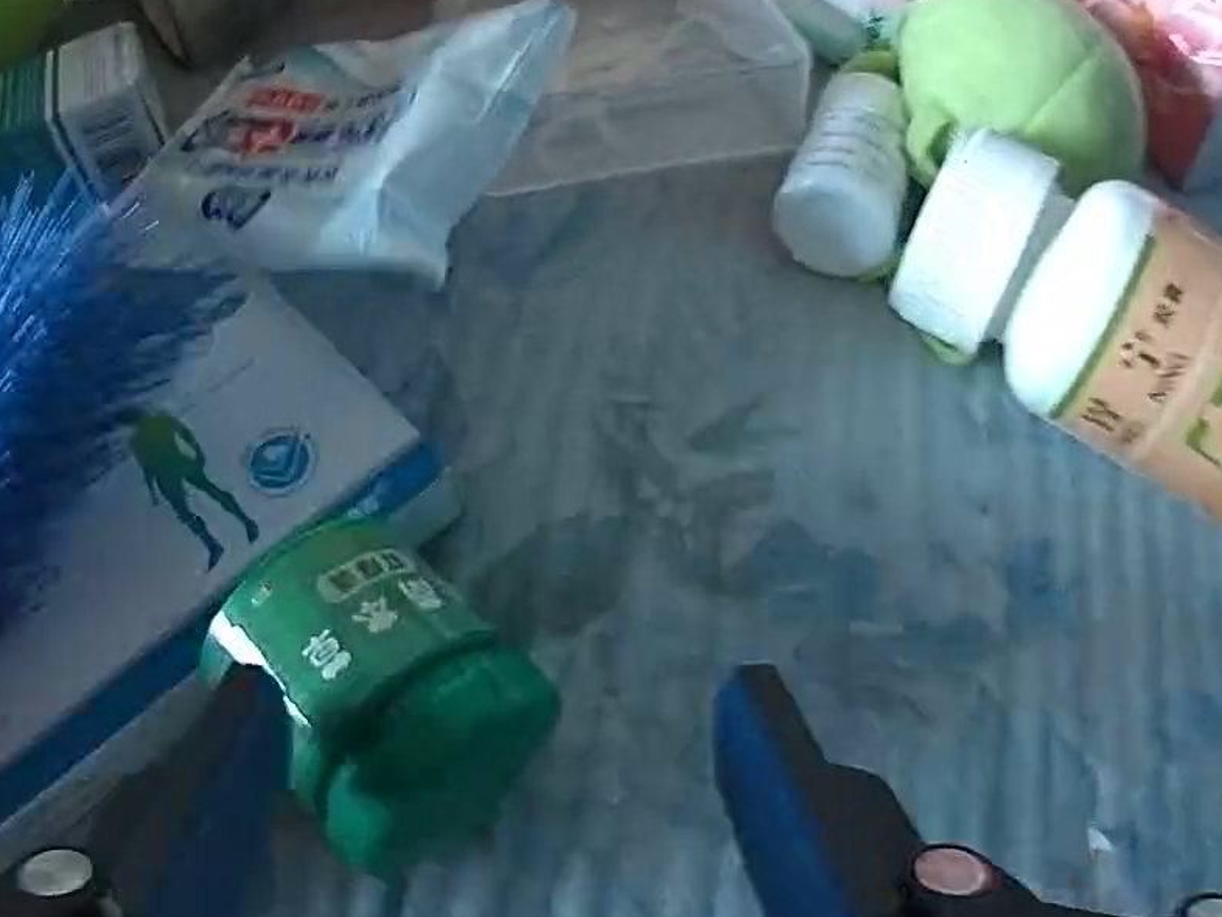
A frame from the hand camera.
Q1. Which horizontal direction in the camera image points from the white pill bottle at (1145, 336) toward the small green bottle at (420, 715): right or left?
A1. left

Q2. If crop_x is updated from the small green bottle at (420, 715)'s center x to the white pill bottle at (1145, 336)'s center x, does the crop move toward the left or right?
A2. right

